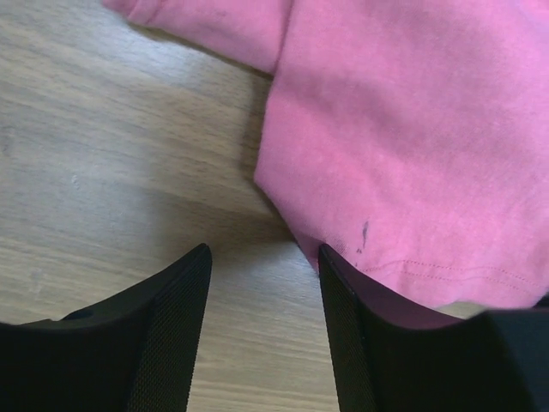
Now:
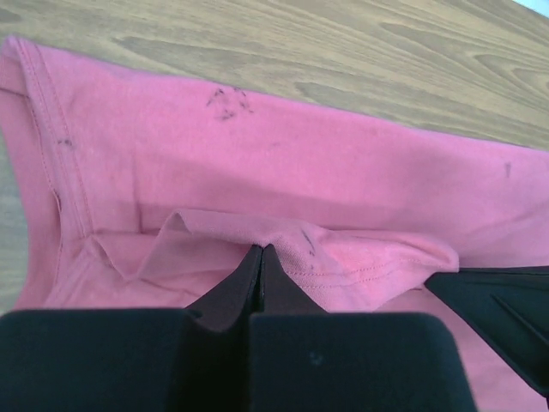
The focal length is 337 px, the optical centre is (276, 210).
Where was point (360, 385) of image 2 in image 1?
on the gripper
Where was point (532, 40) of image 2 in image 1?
out of view
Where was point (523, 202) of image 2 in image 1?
out of view
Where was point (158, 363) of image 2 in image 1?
on the gripper
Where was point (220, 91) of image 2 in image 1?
out of view
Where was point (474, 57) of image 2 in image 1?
out of view
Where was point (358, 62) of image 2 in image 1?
out of view
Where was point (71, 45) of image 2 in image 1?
out of view
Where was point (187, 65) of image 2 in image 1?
out of view
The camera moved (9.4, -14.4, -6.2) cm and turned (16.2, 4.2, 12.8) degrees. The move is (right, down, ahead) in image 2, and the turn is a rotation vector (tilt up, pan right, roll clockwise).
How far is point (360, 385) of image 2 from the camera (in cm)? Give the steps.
In image 1: it moves with the camera, so can't triangulate
Depth: about 3.0 cm
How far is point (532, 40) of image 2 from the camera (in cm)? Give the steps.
In image 1: out of view, so can't triangulate
Depth: about 31.9 cm
